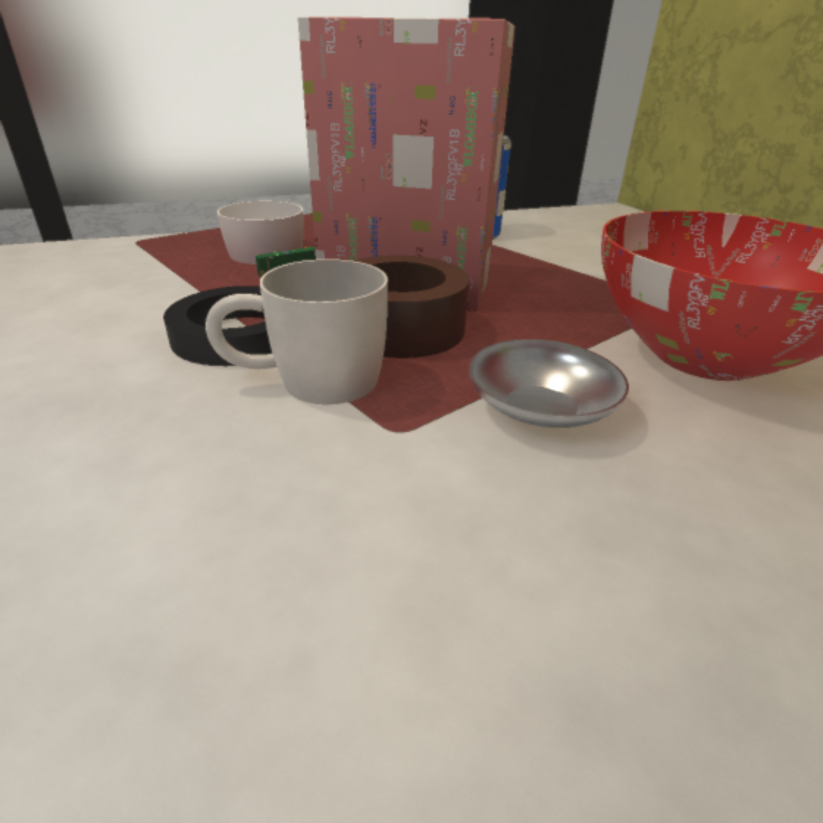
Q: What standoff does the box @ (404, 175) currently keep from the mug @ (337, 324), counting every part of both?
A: 0.120 metres.
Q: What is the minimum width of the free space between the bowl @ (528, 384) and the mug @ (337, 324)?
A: 0.061 metres.
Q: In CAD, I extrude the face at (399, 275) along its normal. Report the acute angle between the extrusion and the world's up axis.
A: 90 degrees.
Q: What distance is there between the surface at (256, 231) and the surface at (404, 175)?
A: 0.207 metres.
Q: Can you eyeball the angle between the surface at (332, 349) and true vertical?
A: 3 degrees.
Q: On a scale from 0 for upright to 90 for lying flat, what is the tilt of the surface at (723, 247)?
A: 22 degrees.
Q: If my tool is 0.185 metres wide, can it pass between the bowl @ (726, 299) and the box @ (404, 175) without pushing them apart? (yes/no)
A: No.
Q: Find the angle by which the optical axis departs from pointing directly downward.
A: 57 degrees.
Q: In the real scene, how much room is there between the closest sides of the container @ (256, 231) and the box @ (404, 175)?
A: 0.064 metres.
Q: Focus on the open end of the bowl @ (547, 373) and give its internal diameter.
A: 0.101 metres.
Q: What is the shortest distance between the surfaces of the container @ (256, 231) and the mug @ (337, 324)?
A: 0.236 metres.
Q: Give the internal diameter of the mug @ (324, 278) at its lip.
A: 0.080 metres.
